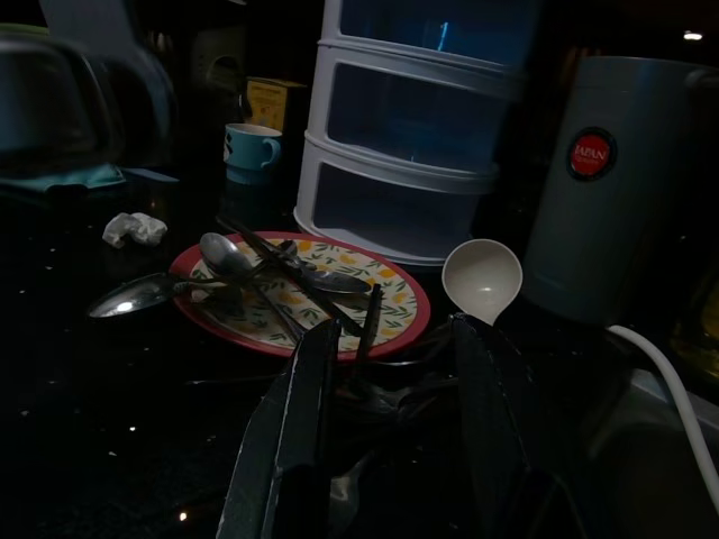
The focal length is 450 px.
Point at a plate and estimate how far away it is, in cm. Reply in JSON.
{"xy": [253, 328], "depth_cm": 31.8}
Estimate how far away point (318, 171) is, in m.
0.481
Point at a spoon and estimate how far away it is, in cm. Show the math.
Pixel: (480, 272)
Endpoints: (450, 253), (512, 299)
Apparent size = √((512 - 450)² + (299 - 253)²) = 77 px
Real size ≈ 7.2 cm
Depth = focal length · real size / apparent size = 450 · 7.2 / 77 = 42.1 cm
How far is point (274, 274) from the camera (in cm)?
39.9
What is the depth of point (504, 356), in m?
0.087
